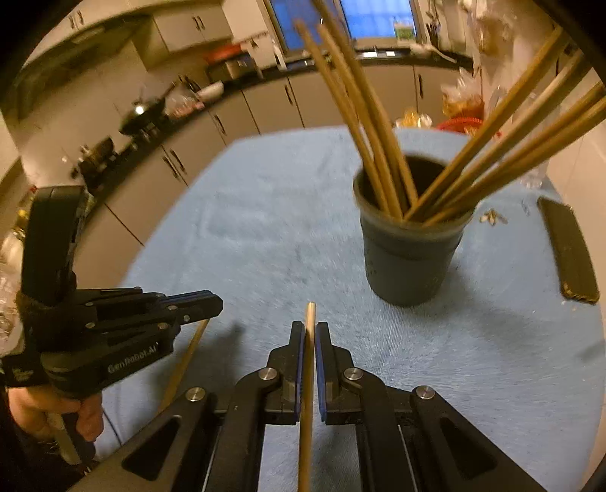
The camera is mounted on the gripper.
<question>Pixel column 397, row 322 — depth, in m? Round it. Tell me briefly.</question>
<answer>Measured from the camera, pixel column 397, row 322 is 0.18 m away.</answer>
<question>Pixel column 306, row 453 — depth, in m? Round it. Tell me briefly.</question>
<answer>Measured from the camera, pixel column 306, row 453 is 0.10 m away.</answer>
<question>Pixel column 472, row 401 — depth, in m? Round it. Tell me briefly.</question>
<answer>Measured from the camera, pixel column 472, row 401 is 0.12 m away.</answer>
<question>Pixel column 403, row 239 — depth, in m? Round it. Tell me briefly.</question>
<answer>Measured from the camera, pixel column 403, row 239 is 0.12 m away.</answer>
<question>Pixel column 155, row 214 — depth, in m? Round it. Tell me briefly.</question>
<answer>Measured from the camera, pixel column 155, row 214 is 0.90 m away.</answer>
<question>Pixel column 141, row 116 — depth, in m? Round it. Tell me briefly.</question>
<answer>Measured from the camera, pixel column 141, row 116 is 0.80 m away.</answer>
